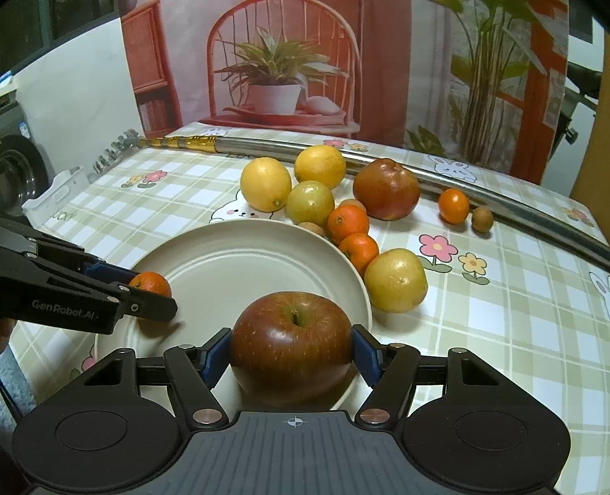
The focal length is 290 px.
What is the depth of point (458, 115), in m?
0.51
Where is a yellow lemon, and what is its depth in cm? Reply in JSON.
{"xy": [265, 182], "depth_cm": 27.6}
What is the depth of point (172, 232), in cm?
29.7
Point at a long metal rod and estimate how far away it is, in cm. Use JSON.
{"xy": [524, 217], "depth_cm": 25.8}
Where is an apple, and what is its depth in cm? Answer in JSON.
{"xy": [291, 351], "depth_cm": 11.1}
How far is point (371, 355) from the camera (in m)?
0.10
